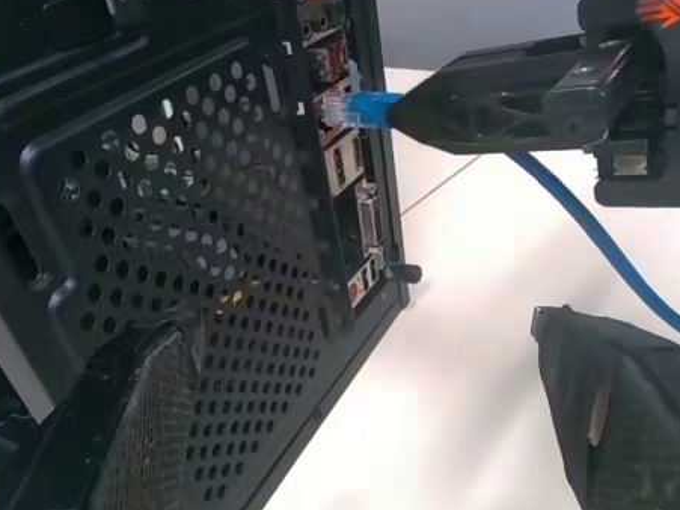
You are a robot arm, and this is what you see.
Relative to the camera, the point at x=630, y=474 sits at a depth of 2.8in.
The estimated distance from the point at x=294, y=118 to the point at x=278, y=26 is 1.2in.
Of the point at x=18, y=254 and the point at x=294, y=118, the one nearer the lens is the point at x=18, y=254.
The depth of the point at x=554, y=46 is 6.8in.
